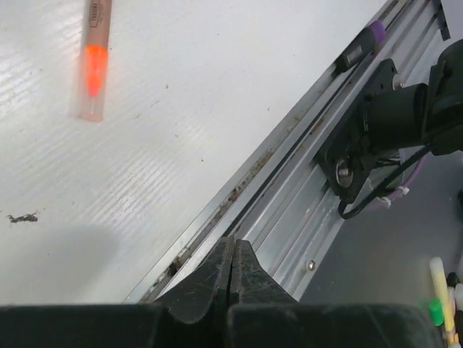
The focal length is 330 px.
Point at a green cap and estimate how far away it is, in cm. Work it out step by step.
Location: (435, 305)
Edges: (434, 298), (437, 325)
Apparent size = √((437 - 434)² + (325 - 298)²) = 27 px
Real size ≈ 3.8 cm
Distance = focal length · real size / apparent size = 330 · 3.8 / 27 = 46.4 cm
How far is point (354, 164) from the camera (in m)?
0.35
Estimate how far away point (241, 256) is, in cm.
11.7
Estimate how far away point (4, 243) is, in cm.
15.6
